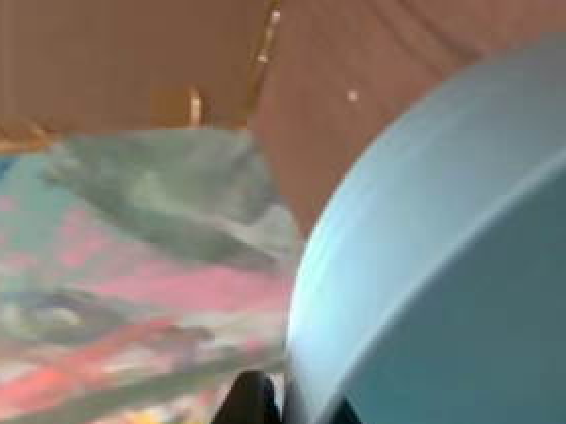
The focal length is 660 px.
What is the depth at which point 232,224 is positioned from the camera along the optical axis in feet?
2.12

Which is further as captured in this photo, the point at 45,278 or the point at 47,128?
the point at 45,278

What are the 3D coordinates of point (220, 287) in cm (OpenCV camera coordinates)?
(-6.9, 8.1, 72.7)

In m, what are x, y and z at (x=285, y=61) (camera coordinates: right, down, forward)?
(0.001, -0.107, 0.465)

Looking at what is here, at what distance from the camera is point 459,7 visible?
0.976 ft

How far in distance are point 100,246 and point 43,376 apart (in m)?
0.22

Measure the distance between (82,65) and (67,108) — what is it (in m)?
0.04

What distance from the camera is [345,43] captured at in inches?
15.34

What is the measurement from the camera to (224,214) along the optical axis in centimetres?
63.1

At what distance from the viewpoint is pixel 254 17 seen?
1.510 feet

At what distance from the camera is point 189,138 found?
53.7 centimetres

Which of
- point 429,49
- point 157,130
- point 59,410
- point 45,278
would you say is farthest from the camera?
point 59,410

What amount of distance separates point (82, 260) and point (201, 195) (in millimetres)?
125

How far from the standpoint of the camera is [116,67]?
0.45m

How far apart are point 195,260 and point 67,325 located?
0.476ft

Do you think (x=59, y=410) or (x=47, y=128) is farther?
(x=59, y=410)

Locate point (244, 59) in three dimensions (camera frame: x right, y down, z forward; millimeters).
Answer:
(-29, -114, 486)

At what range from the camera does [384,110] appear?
1.188 feet

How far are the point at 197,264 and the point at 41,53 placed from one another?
12.17 inches

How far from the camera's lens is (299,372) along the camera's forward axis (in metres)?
0.09

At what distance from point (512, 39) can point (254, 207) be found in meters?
0.39

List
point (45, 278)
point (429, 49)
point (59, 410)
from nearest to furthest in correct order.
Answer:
point (429, 49) < point (45, 278) < point (59, 410)

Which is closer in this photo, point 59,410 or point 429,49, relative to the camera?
point 429,49
